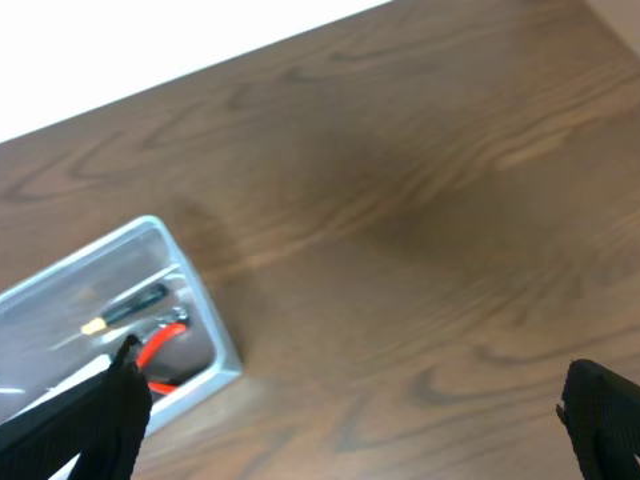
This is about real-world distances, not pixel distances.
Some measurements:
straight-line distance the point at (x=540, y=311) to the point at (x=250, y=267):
333 millimetres
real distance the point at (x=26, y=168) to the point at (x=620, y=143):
809 millimetres
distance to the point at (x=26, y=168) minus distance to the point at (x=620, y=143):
133 millimetres
